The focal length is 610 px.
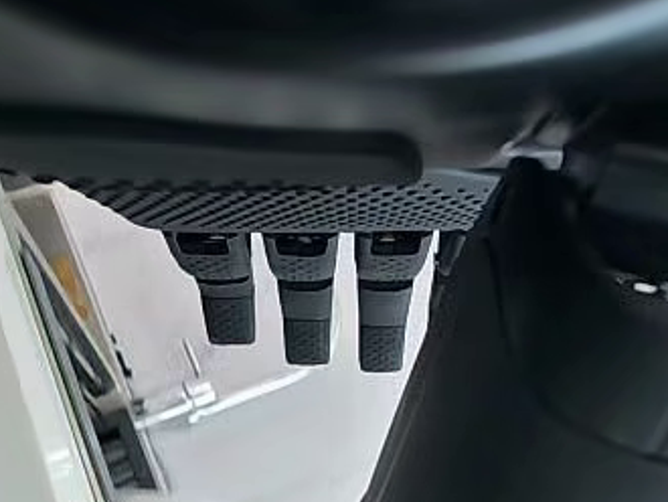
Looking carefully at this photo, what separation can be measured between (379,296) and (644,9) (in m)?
0.134

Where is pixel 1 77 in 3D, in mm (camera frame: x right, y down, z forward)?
(-28, -14, 55)

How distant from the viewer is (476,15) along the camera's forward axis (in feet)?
0.157

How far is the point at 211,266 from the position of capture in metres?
0.158

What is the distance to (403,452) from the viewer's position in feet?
0.224

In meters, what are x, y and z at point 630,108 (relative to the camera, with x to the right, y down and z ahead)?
(0.025, -0.012, 0.052)

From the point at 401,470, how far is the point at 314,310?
0.115m

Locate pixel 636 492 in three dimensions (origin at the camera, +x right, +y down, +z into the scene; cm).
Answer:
(2.7, 2.2, 5.1)

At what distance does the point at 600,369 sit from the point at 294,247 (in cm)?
11.5

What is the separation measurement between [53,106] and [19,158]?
0.43 inches

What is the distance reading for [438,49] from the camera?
0.049 m

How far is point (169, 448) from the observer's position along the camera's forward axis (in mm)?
765

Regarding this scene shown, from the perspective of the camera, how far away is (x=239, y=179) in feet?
0.220

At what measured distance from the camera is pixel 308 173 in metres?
0.064

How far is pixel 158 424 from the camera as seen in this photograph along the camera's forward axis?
784 millimetres

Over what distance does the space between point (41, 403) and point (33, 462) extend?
0.137ft

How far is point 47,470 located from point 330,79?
0.270 metres

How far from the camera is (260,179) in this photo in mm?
66
